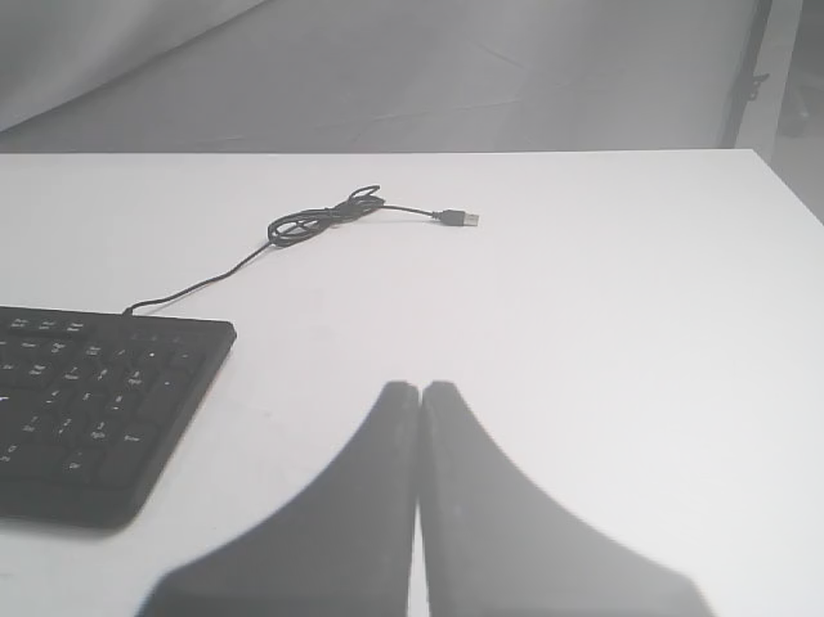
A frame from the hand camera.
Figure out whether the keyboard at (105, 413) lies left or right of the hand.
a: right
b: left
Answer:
b
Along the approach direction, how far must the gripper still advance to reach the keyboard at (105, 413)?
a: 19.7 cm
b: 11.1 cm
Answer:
a
